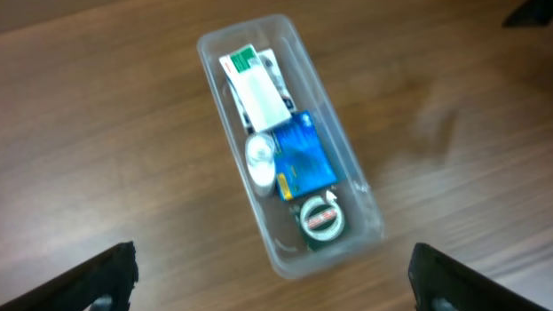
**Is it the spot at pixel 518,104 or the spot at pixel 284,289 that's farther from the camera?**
spot at pixel 518,104

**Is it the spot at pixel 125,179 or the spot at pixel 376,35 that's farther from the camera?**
spot at pixel 376,35

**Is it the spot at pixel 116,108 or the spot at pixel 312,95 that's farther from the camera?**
spot at pixel 116,108

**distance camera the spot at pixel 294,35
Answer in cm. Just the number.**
38.6

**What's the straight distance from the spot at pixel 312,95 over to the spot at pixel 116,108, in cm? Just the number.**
31.0

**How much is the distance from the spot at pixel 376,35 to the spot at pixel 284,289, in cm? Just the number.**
44.0

